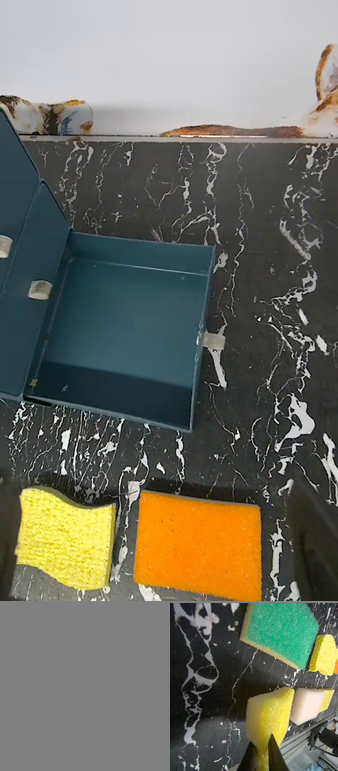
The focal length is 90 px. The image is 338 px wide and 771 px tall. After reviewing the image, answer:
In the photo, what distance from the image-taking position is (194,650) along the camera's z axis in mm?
82

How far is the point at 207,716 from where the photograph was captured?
106 mm

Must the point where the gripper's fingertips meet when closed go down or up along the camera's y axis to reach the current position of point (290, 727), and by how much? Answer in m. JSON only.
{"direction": "down", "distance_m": 0.050}

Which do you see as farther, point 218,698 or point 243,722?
point 243,722

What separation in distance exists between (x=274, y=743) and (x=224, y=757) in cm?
9.9

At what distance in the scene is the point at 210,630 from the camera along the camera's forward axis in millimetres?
83

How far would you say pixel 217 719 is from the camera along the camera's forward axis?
0.372 feet

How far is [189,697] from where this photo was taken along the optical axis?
9.2 centimetres

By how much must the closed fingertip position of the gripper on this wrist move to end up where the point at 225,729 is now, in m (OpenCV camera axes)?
(-0.045, 0.001, 0.028)

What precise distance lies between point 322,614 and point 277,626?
14.3 centimetres

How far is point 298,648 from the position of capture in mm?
125

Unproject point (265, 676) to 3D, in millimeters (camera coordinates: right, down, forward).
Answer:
(17, -14, 134)

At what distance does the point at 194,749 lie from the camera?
0.110 meters

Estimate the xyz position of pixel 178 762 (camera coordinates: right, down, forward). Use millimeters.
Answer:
(-76, 72, 105)

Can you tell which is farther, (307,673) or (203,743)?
(307,673)

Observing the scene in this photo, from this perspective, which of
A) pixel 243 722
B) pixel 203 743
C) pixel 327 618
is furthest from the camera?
pixel 327 618

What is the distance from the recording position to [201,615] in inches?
3.02

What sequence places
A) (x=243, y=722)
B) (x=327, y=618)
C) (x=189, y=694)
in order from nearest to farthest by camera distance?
(x=189, y=694)
(x=243, y=722)
(x=327, y=618)

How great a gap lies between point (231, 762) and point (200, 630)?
0.544 feet

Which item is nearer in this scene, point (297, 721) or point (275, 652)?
point (275, 652)

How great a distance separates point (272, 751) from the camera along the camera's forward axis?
70 millimetres

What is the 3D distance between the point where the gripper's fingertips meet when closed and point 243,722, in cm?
4.8

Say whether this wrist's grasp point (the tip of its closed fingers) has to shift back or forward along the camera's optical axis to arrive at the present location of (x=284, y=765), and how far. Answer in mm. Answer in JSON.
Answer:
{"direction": "back", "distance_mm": 37}

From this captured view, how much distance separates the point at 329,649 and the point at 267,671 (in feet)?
0.502

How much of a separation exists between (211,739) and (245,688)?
0.224 feet

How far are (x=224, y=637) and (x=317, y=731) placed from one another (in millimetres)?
467

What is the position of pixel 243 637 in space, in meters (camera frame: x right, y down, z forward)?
(-0.010, -0.044, 0.090)
